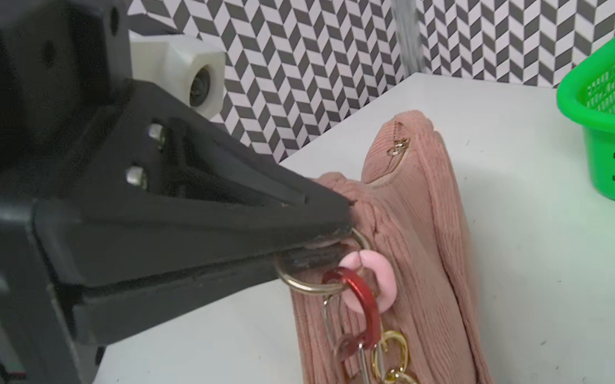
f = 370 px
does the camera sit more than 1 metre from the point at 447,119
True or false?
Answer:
false
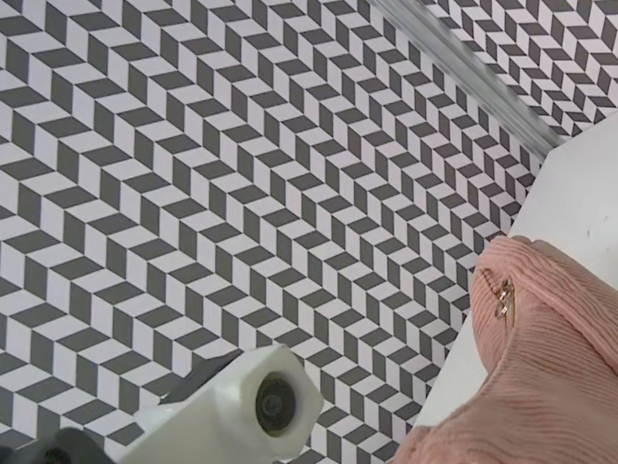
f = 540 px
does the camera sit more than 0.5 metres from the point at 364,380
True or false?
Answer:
true
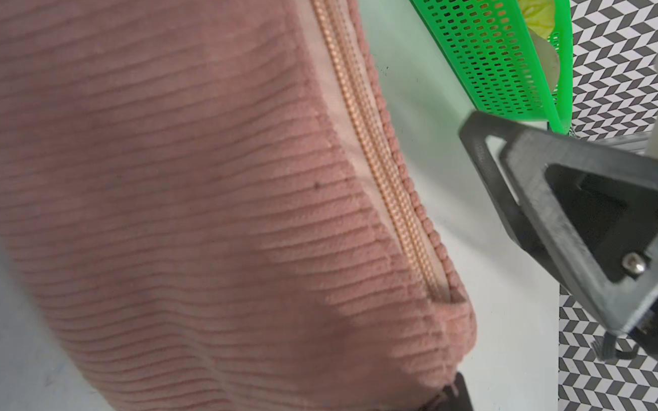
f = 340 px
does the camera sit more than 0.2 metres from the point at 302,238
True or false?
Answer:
false
